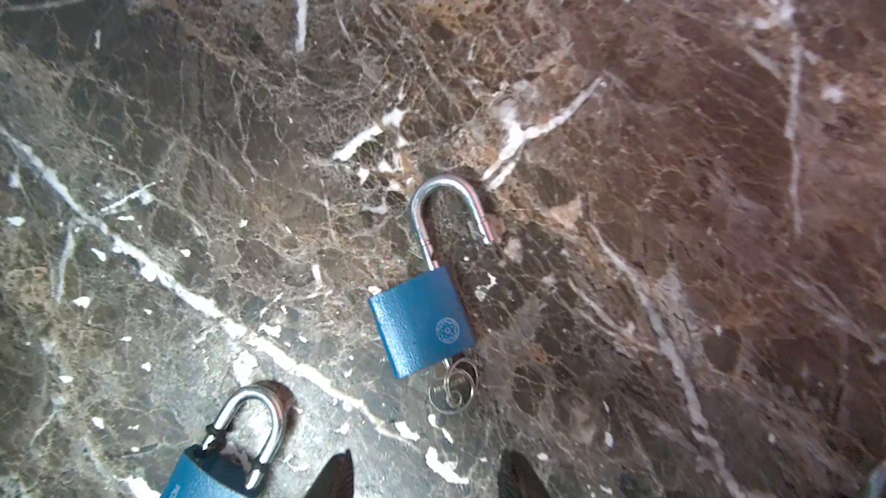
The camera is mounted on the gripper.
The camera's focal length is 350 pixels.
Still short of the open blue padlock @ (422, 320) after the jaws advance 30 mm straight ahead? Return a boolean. true
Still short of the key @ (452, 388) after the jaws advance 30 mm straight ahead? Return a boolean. true
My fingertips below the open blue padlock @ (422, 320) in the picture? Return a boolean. true
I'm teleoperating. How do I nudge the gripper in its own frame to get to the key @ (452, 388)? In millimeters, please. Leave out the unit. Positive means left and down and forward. (-15, 28, 58)
